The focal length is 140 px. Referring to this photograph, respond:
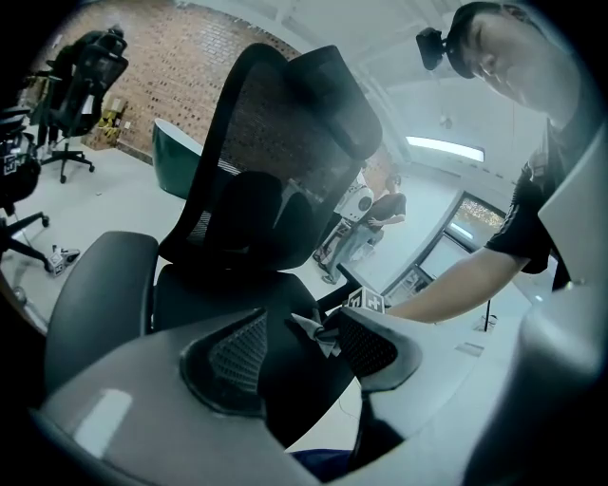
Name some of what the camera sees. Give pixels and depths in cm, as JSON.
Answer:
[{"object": "cloth", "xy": [315, 332], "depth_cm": 37.5}]

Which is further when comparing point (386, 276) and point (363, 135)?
point (386, 276)

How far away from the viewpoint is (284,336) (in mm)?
346

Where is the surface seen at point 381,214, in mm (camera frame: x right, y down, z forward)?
(1010, -355, 1732)

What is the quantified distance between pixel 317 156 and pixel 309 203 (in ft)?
0.477

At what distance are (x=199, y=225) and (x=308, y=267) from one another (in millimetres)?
1837

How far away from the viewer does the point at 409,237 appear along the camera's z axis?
2.155m

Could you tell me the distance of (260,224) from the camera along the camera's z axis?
38.6 centimetres

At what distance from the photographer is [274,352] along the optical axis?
293 mm

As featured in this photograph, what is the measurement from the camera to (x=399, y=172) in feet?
8.436

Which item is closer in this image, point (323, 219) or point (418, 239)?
point (323, 219)

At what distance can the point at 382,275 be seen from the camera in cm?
234.1

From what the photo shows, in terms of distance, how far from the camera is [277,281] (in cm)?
51.9

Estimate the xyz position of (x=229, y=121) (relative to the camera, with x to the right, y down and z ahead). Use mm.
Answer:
(-146, -236, 214)

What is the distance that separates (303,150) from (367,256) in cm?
264.1

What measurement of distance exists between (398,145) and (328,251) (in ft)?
8.393

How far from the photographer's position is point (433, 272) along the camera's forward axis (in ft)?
6.528
